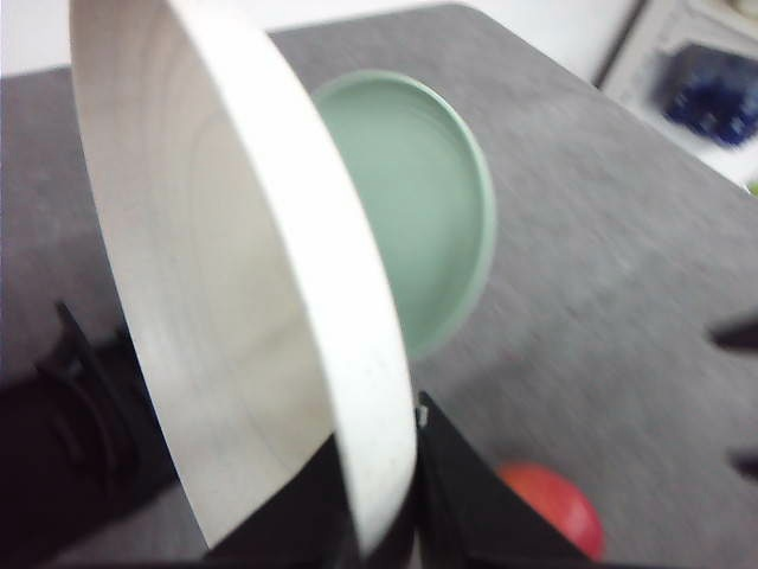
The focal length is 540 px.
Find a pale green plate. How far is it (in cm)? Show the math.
Pixel: (415, 159)
Edge pixels: (378, 72), (467, 313)
Apparent size = √((467 - 378)² + (313 - 72)²) = 257 px
Physical size ≈ 17.1 cm
Distance = focal length × physical size / apparent size = 540 × 17.1 / 257 = 35.9 cm
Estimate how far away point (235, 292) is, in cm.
18.9
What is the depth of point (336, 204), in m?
0.077
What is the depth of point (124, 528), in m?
0.322
